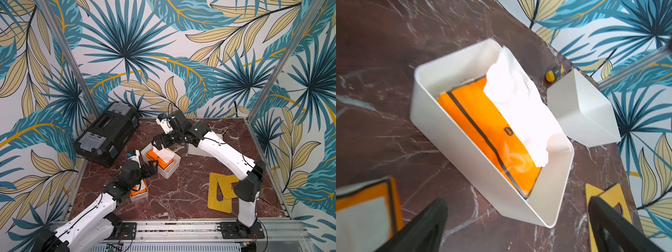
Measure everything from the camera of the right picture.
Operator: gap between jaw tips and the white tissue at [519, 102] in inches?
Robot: roughly 4.9 inches
